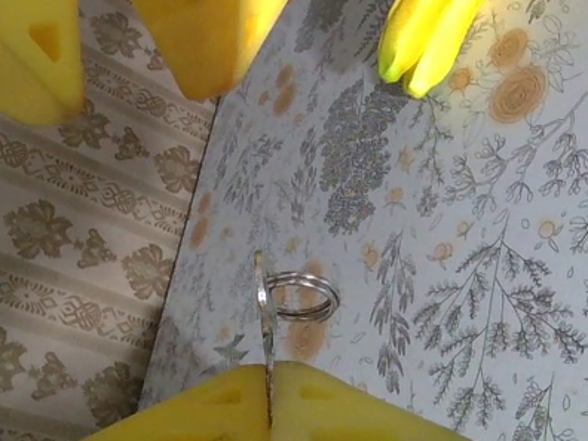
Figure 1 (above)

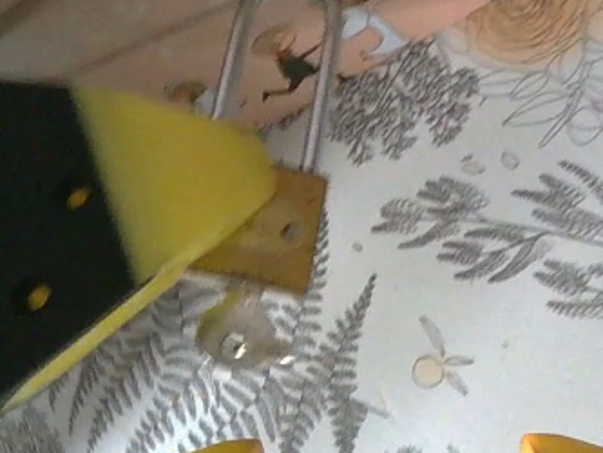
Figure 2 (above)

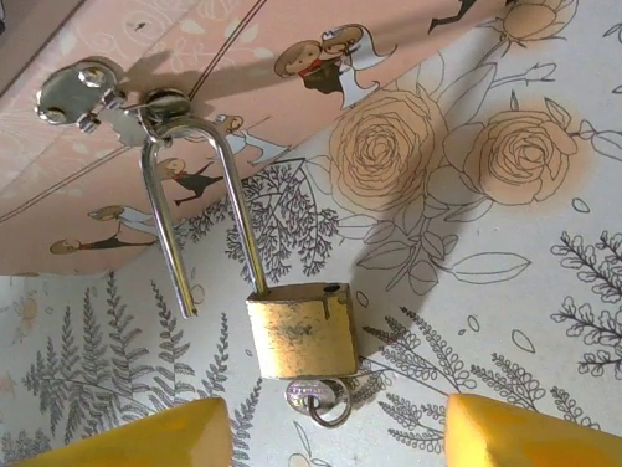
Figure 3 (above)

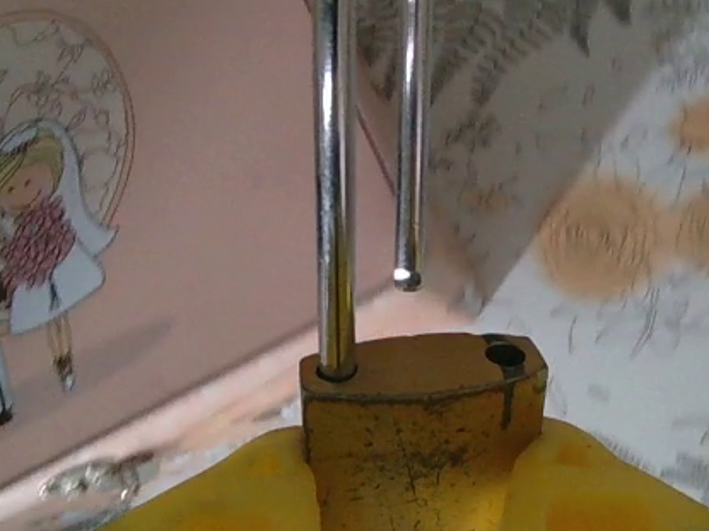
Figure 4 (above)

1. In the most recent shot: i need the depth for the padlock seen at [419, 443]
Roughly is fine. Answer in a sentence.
Measured from the camera, the padlock seen at [419, 443] is 84mm away.
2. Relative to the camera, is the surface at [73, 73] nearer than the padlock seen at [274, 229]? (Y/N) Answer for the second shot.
N
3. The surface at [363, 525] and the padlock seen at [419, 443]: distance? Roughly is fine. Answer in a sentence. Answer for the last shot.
The Euclidean distance from the surface at [363, 525] to the padlock seen at [419, 443] measures 14mm.
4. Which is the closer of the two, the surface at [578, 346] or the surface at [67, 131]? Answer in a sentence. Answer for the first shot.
Of the surface at [578, 346] and the surface at [67, 131], the shallower in depth is the surface at [578, 346].
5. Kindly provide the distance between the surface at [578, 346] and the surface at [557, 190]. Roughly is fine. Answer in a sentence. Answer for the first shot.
The 3D distance between the surface at [578, 346] and the surface at [557, 190] comes to 83mm.
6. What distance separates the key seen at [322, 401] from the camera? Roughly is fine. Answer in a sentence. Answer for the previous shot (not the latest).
The distance between the lens and the key seen at [322, 401] is 149mm.
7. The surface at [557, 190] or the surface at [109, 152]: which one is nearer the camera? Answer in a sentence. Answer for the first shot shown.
Of the surface at [557, 190] and the surface at [109, 152], the shallower in depth is the surface at [557, 190].
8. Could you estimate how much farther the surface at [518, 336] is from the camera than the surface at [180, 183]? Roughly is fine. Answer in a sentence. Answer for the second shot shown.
The camera's distance to the surface at [518, 336] is greater than its distance to the surface at [180, 183] by 40mm.
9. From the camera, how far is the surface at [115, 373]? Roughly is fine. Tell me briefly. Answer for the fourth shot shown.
The depth of the surface at [115, 373] is 188mm.
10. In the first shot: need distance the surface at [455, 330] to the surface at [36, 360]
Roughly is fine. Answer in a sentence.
The straight-line distance between the surface at [455, 330] and the surface at [36, 360] is 440mm.
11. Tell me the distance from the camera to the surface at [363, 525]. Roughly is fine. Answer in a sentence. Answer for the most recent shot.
The camera sees the surface at [363, 525] at a depth of 89mm.
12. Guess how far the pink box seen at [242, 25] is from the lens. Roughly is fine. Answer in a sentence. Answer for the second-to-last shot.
The pink box seen at [242, 25] lies at roughly 110mm from the camera.
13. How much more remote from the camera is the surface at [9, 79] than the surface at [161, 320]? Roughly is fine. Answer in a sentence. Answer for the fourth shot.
The difference in camera distance, the surface at [9, 79] minus the surface at [161, 320], is 46mm.
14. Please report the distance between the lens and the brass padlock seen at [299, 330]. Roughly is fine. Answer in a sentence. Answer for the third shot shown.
The brass padlock seen at [299, 330] lies at roughly 137mm from the camera.
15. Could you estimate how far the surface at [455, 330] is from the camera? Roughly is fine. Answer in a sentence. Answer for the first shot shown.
Looking through the camera, the surface at [455, 330] is about 332mm away.
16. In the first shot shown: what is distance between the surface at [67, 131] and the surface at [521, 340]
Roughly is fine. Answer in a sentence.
The 3D distance between the surface at [67, 131] and the surface at [521, 340] comes to 551mm.
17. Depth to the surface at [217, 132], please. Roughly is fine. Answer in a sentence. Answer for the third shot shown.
From where the picture was taken, the surface at [217, 132] is about 130mm away.
